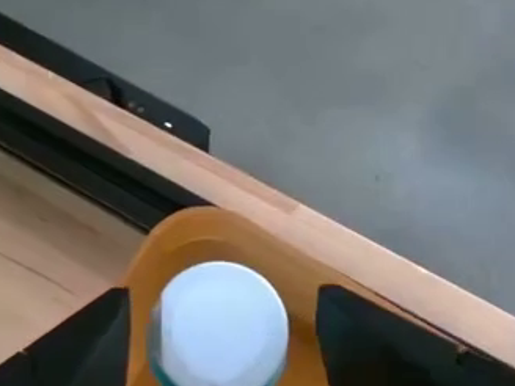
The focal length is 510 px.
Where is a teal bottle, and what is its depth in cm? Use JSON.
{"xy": [217, 336], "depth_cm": 9.5}
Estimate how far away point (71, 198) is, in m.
0.218
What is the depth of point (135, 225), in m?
0.211
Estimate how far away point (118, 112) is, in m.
0.230
